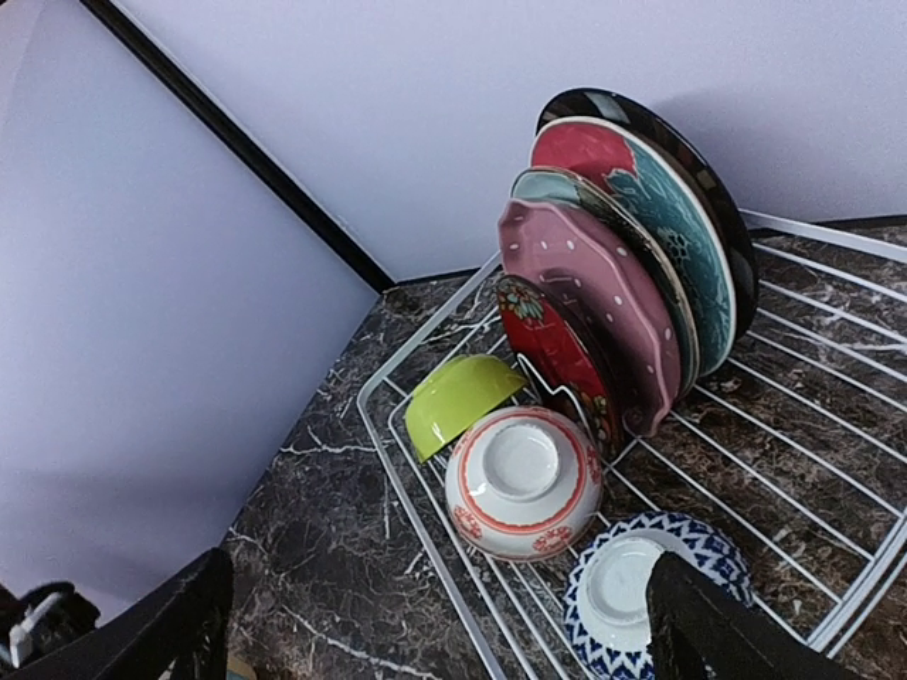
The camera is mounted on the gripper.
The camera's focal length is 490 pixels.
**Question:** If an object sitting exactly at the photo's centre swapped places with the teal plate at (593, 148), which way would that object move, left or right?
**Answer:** right

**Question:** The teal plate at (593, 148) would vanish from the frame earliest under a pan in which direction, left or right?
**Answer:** left

